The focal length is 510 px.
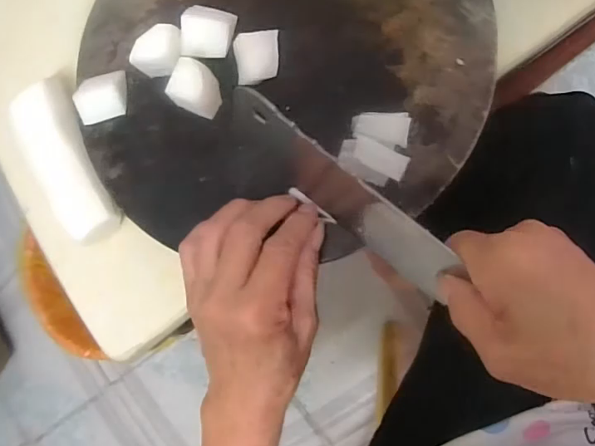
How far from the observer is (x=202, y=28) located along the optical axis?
326 mm

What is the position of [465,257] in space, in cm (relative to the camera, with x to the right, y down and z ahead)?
(7.5, 1.5, 22.2)

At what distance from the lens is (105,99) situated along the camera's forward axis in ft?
1.132

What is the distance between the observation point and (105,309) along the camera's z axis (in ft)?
1.303

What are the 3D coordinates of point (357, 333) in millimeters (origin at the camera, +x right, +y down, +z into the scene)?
(97, 182, 823)

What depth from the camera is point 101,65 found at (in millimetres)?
364

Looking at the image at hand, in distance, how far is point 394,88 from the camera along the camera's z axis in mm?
318

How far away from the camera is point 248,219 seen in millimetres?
294

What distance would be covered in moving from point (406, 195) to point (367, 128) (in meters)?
0.049

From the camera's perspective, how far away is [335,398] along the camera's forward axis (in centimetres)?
81.9

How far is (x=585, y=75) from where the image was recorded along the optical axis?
74.7 cm

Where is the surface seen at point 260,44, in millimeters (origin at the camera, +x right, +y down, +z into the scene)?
(-26, -118, 325)

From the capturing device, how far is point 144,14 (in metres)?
0.354

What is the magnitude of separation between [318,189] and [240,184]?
0.053m
